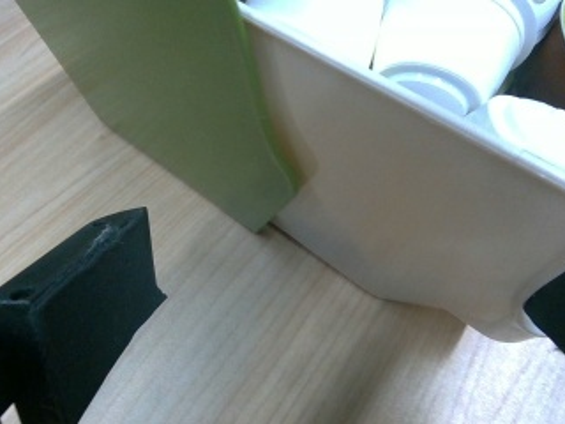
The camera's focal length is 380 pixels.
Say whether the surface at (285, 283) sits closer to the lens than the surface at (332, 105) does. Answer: No.
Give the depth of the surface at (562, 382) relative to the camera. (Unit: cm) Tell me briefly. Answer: The surface at (562, 382) is at a depth of 14.0 cm.
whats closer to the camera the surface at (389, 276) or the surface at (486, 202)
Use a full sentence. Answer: In the depth comparison of the surface at (389, 276) and the surface at (486, 202), the closer one is the surface at (486, 202).
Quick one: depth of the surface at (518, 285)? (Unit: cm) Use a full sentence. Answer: Measured from the camera, the surface at (518, 285) is 7.7 cm away.
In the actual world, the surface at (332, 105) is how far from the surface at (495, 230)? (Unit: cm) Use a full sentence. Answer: The direct distance between the surface at (332, 105) and the surface at (495, 230) works out to 3.8 cm.
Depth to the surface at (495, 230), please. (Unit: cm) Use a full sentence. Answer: Relative to the camera, the surface at (495, 230) sits at a depth of 6.9 cm.
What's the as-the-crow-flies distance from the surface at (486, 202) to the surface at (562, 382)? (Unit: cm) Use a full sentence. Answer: The surface at (486, 202) and the surface at (562, 382) sit about 12.4 cm from each other.
